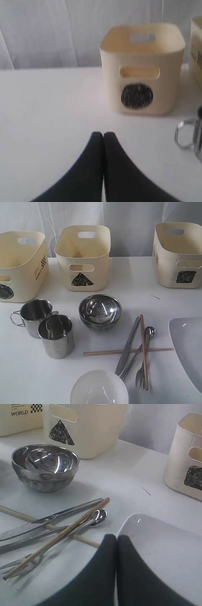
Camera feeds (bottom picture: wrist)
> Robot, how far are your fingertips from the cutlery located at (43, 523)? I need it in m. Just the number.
0.264
